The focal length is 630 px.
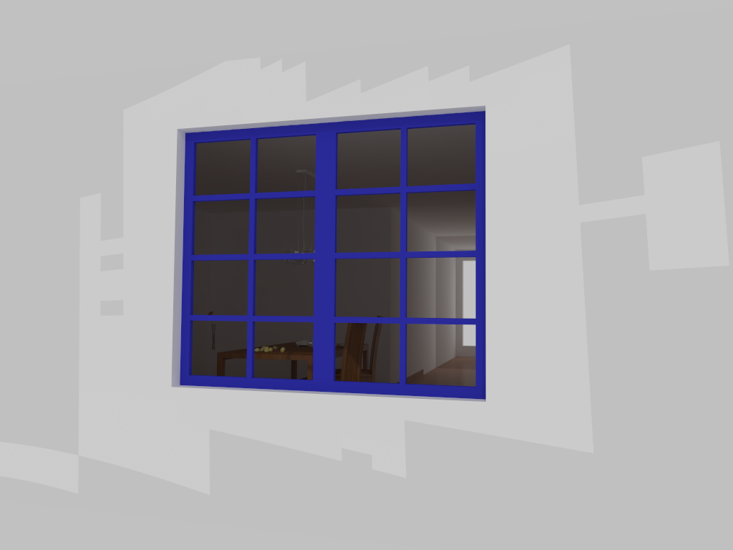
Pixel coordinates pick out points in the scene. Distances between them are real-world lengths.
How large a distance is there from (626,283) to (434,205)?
5.65 m

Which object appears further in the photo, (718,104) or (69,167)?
(69,167)

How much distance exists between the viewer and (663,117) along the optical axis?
2.87 metres

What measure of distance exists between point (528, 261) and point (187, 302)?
73.7 inches

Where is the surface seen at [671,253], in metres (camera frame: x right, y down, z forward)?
(1.36, -0.10, 2.84)

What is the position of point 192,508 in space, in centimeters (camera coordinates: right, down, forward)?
(-94, 125, 341)

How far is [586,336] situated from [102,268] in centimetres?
264

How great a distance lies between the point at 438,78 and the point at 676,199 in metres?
1.25

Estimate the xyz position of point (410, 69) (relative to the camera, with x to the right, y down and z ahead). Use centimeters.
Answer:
(22, -103, 320)

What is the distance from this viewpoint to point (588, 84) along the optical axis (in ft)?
9.74

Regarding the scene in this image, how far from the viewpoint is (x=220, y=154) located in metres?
5.64

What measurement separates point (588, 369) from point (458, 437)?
0.68 m

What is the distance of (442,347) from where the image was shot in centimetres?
1290

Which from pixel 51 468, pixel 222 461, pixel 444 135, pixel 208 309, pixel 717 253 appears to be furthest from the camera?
pixel 208 309

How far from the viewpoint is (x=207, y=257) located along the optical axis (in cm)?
355

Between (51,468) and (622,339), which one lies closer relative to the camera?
(622,339)

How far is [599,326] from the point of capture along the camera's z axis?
2.90m

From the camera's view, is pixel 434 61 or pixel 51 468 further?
pixel 51 468

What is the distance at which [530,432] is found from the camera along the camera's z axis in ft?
9.72

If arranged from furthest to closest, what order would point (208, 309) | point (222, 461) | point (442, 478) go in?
1. point (208, 309)
2. point (222, 461)
3. point (442, 478)

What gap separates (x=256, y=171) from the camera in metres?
3.52

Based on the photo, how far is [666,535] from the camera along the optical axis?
2.79 meters

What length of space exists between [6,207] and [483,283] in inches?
113
